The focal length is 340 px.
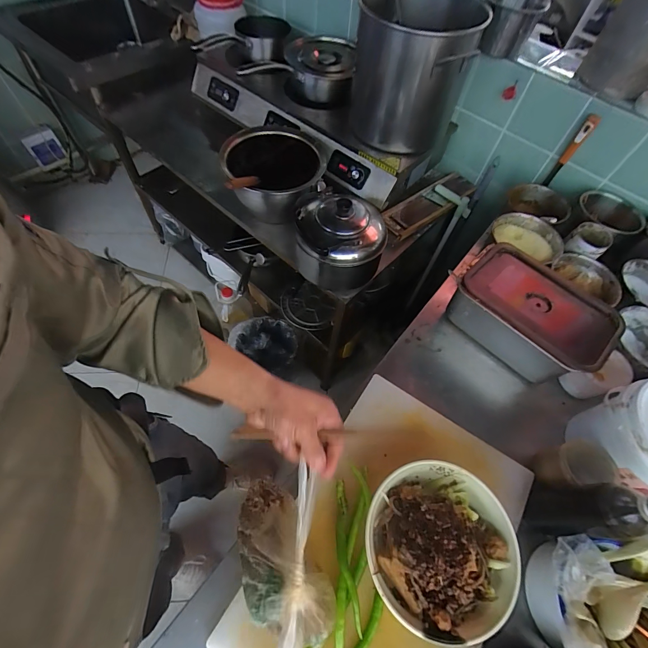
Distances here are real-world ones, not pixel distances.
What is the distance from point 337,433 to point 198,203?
1.073 meters

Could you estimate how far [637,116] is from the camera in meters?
0.718

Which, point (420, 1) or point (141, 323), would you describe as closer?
point (141, 323)

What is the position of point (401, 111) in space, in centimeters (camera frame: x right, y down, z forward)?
(18.9, -51.7, 83.1)

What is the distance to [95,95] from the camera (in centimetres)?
119.1

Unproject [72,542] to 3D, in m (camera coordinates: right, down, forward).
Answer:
(-0.164, 0.143, 0.223)

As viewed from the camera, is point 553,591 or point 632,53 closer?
point 553,591

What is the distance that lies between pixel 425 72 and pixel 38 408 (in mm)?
882

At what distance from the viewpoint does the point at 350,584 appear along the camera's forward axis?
49.6 centimetres

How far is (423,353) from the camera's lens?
2.384 feet

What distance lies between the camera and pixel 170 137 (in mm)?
1136

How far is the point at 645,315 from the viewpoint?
0.698 metres

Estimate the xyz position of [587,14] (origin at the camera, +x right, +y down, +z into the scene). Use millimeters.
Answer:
(1171, -1375, 1518)

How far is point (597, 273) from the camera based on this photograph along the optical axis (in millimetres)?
748

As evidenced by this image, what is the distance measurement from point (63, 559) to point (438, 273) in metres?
1.185

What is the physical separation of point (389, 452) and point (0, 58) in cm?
212.3

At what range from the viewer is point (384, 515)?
0.505m

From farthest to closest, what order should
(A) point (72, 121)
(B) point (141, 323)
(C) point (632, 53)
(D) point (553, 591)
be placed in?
(A) point (72, 121), (C) point (632, 53), (D) point (553, 591), (B) point (141, 323)

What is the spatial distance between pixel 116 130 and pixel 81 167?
0.866m

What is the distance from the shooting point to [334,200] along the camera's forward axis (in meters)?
0.838

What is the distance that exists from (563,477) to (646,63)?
0.811 m

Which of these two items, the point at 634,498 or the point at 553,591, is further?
the point at 553,591

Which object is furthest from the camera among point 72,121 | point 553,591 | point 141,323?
point 72,121
